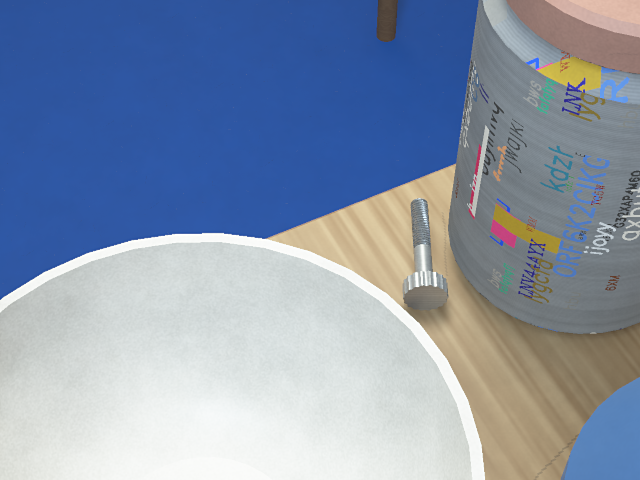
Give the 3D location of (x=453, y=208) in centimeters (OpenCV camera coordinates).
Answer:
(4.3, -1.0, 35.8)

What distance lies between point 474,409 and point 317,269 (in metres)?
0.072

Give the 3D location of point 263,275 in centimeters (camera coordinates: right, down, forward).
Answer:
(-1.6, 1.0, 31.5)

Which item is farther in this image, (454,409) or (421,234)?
(421,234)

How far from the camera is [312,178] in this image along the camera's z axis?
57.39 inches

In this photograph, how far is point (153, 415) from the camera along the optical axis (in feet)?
1.075

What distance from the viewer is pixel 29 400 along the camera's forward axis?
1.019ft

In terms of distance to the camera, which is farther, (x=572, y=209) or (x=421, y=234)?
(x=421, y=234)

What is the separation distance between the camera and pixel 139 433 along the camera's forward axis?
32.6cm

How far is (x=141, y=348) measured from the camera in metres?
0.325

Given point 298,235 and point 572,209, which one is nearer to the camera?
point 572,209

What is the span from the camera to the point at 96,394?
322mm

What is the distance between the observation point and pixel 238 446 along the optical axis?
0.326m

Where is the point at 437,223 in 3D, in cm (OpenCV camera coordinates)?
(4.0, -0.6, 38.3)

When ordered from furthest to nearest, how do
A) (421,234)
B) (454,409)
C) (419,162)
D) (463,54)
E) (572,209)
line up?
(463,54)
(419,162)
(421,234)
(572,209)
(454,409)

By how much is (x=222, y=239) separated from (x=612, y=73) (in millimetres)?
113

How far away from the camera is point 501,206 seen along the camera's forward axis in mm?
320

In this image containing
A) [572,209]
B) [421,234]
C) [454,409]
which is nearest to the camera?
[454,409]

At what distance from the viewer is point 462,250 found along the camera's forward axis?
356 mm

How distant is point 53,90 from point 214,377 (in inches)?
51.18

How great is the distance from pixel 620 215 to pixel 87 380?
0.156 meters

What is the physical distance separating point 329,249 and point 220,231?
103.7cm

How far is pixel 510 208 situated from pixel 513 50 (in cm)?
5.4
